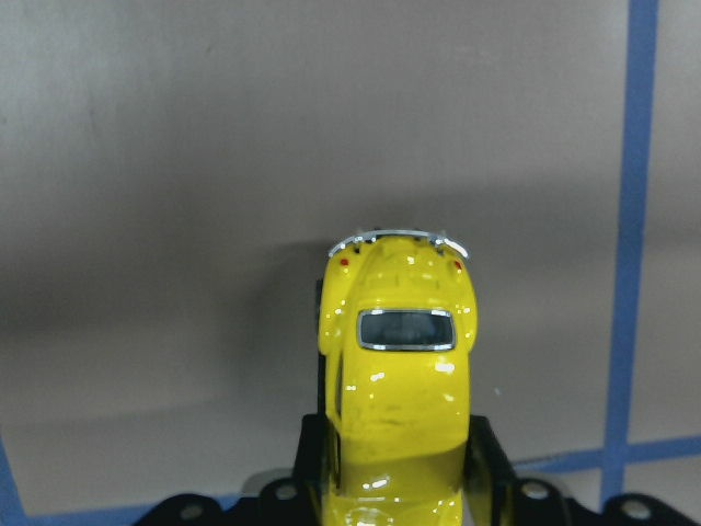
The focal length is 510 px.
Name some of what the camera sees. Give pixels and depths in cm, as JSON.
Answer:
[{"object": "car", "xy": [400, 361], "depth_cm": 13.3}]

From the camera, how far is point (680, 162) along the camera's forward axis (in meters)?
0.181

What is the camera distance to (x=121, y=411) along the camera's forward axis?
0.626 feet

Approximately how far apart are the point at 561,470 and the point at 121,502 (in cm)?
18.0

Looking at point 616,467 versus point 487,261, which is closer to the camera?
point 487,261

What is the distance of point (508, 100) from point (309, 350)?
4.43 inches

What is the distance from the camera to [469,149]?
0.174m

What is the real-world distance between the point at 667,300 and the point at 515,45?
0.113 meters

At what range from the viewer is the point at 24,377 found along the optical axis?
18.4 centimetres

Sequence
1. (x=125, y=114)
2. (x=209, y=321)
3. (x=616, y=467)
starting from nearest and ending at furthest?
(x=125, y=114) < (x=209, y=321) < (x=616, y=467)

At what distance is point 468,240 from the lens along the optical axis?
182 millimetres

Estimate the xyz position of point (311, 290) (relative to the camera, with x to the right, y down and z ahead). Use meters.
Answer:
(-0.015, 0.009, 0.183)

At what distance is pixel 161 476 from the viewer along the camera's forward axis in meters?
0.200

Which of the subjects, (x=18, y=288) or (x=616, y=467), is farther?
(x=616, y=467)

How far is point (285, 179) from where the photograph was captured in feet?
0.564

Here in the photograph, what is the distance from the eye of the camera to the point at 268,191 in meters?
0.173

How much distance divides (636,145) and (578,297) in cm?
5.8

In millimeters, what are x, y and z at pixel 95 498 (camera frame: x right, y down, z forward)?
(-102, 92, 200)
